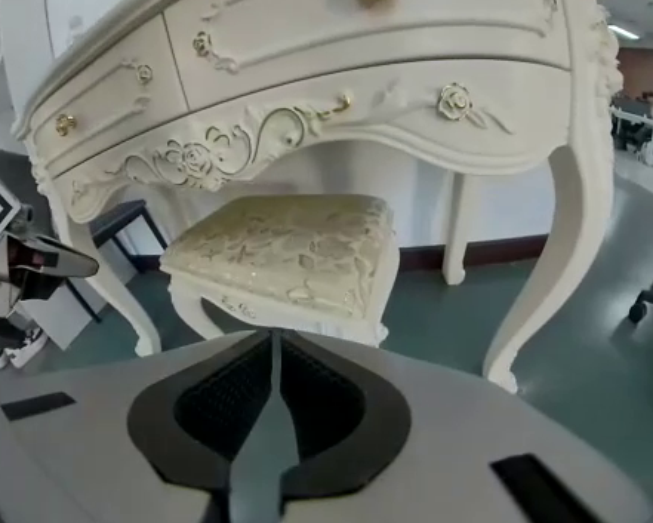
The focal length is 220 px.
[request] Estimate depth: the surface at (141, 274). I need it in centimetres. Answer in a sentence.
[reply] From the viewpoint of this photo, the surface at (141, 274) is 94.5 cm away.
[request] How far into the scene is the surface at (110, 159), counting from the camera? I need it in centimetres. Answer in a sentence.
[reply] Measured from the camera, the surface at (110, 159) is 19.2 cm away.
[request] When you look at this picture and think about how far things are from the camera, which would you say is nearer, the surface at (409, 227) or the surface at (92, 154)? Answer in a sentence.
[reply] Out of the surface at (409, 227) and the surface at (92, 154), closest to the camera is the surface at (92, 154).
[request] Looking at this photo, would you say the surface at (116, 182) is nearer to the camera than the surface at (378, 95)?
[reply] No
